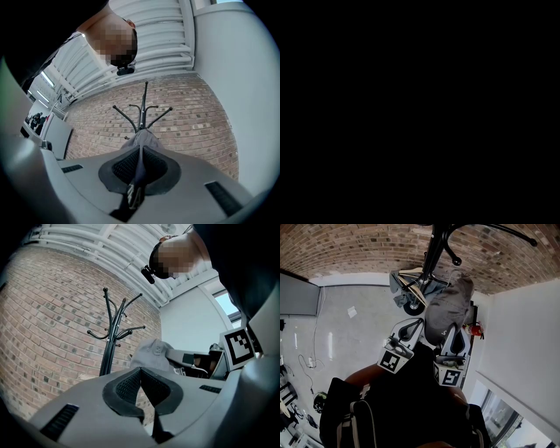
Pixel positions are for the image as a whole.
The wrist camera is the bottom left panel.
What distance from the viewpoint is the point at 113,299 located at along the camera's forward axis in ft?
2.359

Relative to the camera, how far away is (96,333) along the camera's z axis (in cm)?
51.2

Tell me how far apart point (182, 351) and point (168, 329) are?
3.942 feet

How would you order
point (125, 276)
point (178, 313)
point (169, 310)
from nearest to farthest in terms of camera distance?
1. point (125, 276)
2. point (178, 313)
3. point (169, 310)

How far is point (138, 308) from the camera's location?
101.5 cm

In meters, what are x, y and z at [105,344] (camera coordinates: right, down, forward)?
(-0.307, 0.076, 0.543)

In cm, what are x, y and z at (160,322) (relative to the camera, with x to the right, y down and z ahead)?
(46.3, -29.6, 141.4)

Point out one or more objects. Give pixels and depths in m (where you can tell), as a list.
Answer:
- stand (110,338): 0.307 m
- cap (151,354)

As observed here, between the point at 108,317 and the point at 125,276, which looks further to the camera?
the point at 125,276

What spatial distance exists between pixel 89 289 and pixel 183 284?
1812 millimetres

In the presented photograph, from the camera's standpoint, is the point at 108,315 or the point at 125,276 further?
the point at 125,276

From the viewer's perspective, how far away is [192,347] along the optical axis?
31.85 inches

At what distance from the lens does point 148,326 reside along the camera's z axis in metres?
1.037

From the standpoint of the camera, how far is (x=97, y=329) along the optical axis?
526 millimetres

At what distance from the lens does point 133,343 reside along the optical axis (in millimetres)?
755

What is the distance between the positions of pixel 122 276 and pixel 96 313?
0.926 m

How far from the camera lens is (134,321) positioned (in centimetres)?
86.3

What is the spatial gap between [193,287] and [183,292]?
238mm
